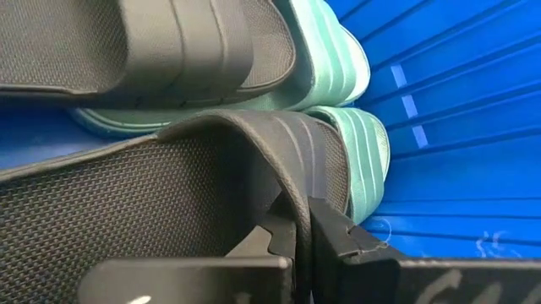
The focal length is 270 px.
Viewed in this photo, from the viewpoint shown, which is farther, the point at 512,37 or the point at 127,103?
the point at 512,37

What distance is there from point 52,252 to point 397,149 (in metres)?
0.291

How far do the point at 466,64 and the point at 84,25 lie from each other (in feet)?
0.877

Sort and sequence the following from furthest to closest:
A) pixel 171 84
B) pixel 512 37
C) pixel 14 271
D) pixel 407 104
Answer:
pixel 407 104 > pixel 512 37 > pixel 171 84 > pixel 14 271

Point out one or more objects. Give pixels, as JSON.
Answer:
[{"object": "teal slide", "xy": [359, 160]}]

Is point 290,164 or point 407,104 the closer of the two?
point 290,164

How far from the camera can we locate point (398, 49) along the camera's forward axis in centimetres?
26.4

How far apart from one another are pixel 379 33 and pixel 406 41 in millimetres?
29

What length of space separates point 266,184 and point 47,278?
0.271 feet

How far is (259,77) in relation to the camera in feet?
0.556

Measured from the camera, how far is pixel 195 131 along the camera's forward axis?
102 mm

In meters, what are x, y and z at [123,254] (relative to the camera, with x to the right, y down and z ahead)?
(-0.053, 0.036, 0.097)

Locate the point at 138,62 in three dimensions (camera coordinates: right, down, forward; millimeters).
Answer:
(-53, -37, 110)

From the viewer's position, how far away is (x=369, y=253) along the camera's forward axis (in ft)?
0.194

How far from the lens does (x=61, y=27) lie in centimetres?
11.3

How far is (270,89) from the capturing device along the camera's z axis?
179mm

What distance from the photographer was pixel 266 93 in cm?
18.0

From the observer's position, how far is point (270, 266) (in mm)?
35
